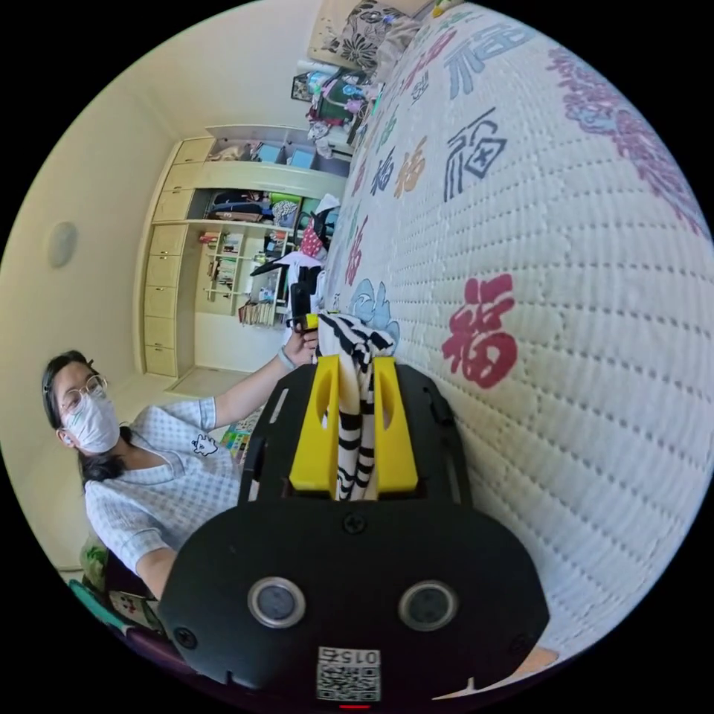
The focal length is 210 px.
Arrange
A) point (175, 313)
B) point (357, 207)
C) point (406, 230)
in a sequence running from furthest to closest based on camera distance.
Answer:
point (175, 313)
point (357, 207)
point (406, 230)

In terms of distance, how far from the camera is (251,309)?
2355 millimetres

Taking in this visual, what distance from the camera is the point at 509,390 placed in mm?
63

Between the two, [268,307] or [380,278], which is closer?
[380,278]

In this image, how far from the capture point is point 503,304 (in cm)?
6.8

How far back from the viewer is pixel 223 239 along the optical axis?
220.8 centimetres

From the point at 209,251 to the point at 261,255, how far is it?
84.0cm

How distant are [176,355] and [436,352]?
10.730 ft

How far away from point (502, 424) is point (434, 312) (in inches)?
2.91

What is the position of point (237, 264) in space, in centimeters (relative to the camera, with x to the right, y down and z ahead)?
(-168.6, -139.2, 241.5)

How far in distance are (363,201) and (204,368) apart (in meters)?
3.542

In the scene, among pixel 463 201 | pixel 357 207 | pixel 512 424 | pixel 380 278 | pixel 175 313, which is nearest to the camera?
pixel 512 424

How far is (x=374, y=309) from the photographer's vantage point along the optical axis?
20.9 cm

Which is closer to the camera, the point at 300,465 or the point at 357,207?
the point at 300,465

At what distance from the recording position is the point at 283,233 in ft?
6.920

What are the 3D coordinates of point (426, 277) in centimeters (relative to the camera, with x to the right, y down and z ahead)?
(4.4, -5.7, 12.5)

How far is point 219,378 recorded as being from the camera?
2.642 m

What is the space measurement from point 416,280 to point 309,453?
0.127m

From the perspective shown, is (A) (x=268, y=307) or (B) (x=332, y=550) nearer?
(B) (x=332, y=550)

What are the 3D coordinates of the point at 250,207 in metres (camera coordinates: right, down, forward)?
(-1.300, -1.881, 1.870)

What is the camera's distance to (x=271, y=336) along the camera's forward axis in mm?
2894

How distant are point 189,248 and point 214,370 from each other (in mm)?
1861

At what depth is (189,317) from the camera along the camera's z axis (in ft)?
7.830
